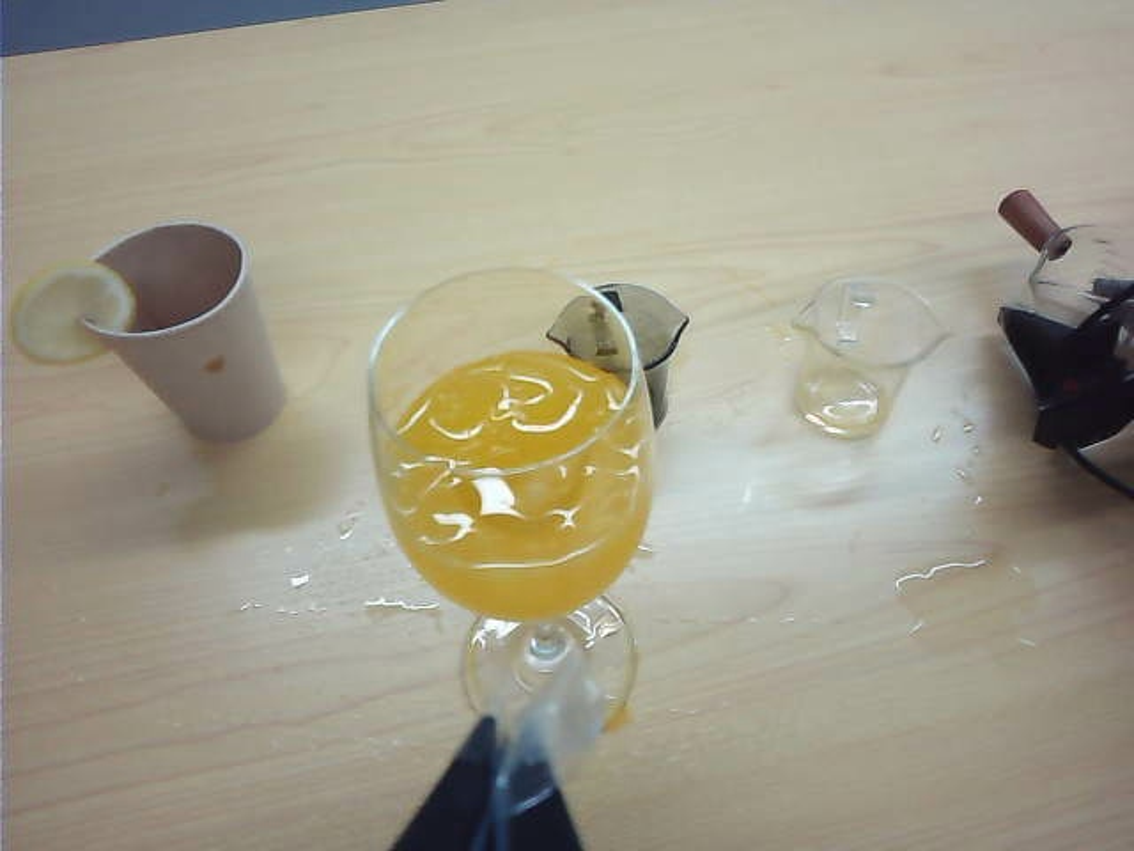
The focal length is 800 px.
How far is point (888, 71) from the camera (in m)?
0.611
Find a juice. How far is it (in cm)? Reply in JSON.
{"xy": [518, 522], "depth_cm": 20.2}
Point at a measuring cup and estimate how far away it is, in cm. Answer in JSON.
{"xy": [869, 327], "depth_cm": 46.2}
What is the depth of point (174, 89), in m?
0.616
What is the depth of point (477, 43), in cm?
64.6
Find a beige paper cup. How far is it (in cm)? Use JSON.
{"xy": [199, 344], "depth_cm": 35.8}
